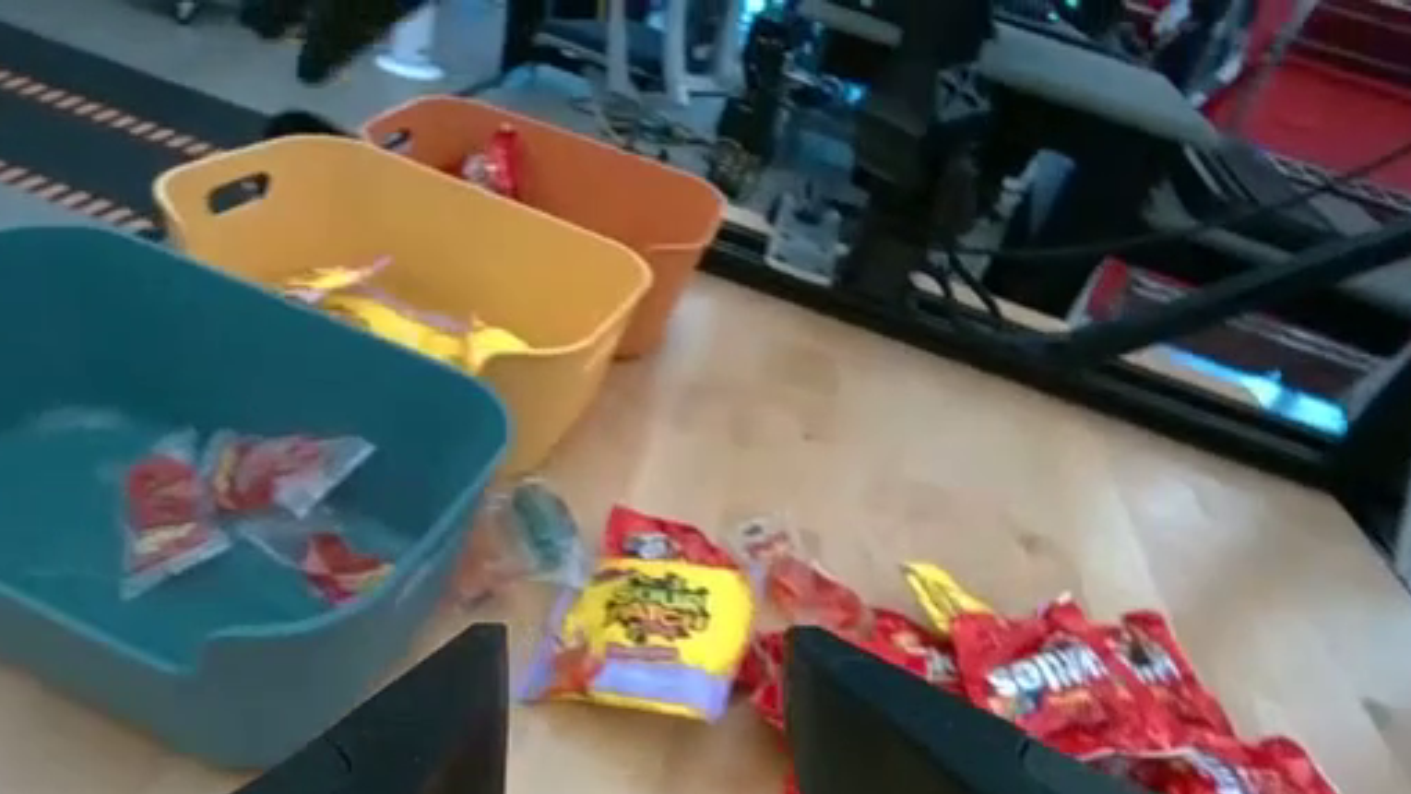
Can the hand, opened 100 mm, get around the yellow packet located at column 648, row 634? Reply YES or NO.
YES.
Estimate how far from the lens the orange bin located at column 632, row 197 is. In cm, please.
Approximately 58.9 cm.
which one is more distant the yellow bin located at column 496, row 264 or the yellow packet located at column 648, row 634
The yellow bin is deeper.
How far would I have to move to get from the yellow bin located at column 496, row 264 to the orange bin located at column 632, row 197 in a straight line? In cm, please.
My estimate is 16.5 cm.
